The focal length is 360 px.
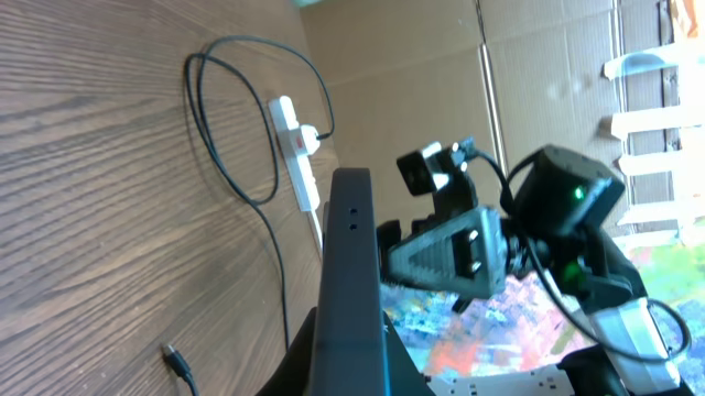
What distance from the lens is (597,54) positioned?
84.9 cm

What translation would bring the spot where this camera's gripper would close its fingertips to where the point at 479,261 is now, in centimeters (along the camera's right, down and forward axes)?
(8.9, 1.0, 15.3)

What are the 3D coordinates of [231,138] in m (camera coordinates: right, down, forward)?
(-0.157, -0.078, 0.462)

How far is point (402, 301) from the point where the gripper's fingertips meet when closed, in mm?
1049

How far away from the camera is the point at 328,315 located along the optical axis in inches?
2.86

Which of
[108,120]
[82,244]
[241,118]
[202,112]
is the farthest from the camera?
[241,118]

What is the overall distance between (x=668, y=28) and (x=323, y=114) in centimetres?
83.0

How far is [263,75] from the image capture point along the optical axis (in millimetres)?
608

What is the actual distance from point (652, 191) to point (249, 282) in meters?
1.015

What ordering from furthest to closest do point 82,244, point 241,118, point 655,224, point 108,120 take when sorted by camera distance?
point 655,224, point 241,118, point 108,120, point 82,244

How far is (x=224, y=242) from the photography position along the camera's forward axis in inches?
15.73

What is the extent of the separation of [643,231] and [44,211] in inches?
47.17

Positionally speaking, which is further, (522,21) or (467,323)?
(467,323)

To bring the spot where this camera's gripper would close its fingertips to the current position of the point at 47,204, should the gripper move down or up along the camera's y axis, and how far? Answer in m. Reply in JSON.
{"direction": "up", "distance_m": 0.030}

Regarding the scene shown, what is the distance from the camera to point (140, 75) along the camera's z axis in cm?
32.4

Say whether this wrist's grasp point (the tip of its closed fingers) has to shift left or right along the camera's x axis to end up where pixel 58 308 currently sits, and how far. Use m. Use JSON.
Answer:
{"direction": "left", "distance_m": 0.179}

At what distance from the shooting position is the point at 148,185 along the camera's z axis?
0.308 meters

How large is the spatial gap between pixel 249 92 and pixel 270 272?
0.883 feet

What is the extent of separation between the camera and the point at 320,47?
95.9 cm

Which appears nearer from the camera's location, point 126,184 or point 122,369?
point 122,369

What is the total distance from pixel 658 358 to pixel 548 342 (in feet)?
2.639

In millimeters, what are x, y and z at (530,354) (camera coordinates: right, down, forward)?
(532, 471, 1070)

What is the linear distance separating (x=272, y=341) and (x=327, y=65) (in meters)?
0.746

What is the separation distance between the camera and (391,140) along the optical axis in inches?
38.93

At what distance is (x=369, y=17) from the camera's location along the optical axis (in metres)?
0.917

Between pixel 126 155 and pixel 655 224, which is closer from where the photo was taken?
pixel 126 155

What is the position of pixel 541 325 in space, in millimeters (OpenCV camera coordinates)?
(552, 372, 1046)
